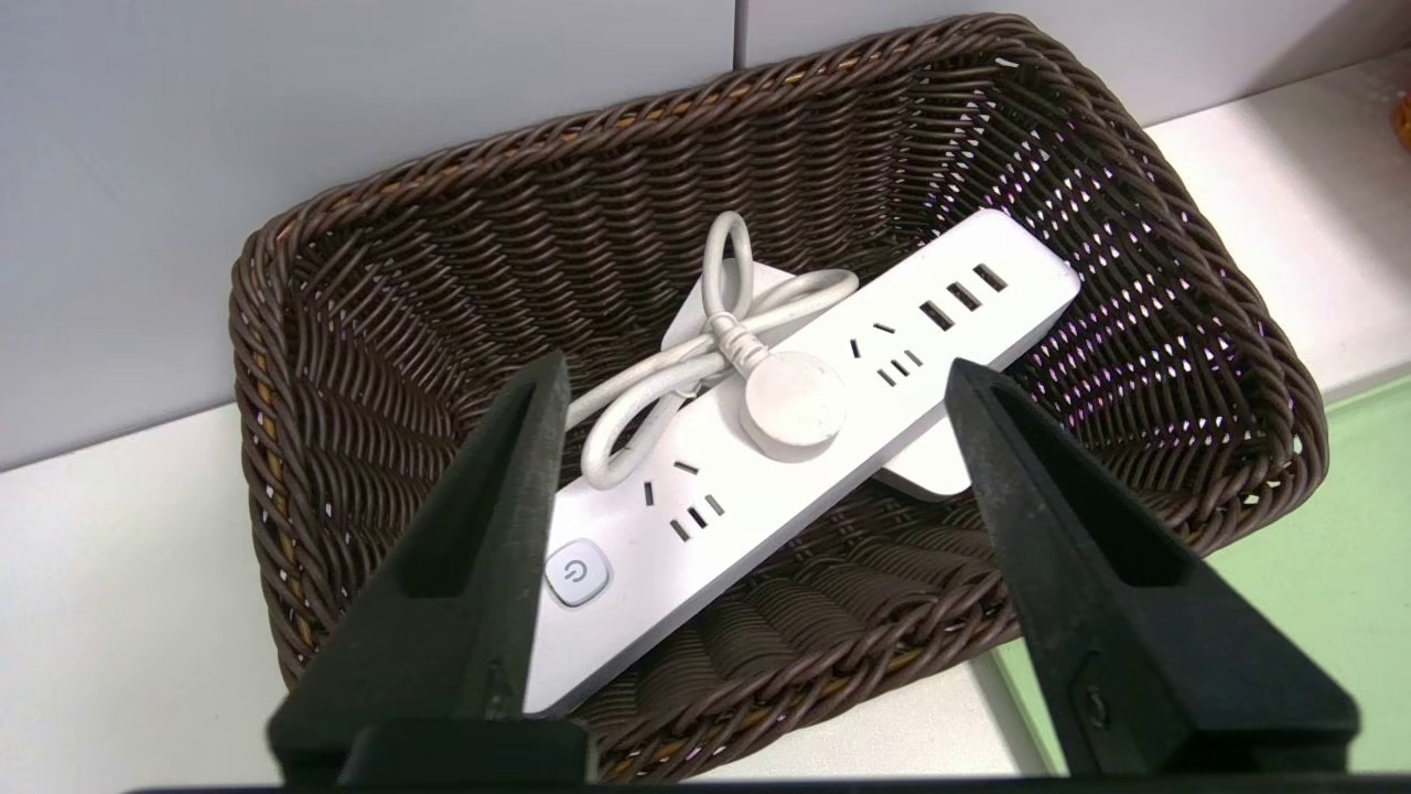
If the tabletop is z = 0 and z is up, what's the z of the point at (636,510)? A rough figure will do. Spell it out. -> Nine centimetres.
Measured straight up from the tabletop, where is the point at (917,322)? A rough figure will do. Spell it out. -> Eight centimetres.
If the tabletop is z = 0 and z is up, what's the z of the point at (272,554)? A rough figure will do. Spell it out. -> Eleven centimetres.
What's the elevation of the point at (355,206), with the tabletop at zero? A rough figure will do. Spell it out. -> Eleven centimetres.
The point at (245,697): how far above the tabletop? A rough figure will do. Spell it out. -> Zero centimetres.
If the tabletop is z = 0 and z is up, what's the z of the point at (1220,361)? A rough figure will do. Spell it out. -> Nine centimetres.
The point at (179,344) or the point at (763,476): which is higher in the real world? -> The point at (763,476).
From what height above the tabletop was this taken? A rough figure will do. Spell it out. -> Twenty-nine centimetres.
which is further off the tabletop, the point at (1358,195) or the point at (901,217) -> The point at (901,217).
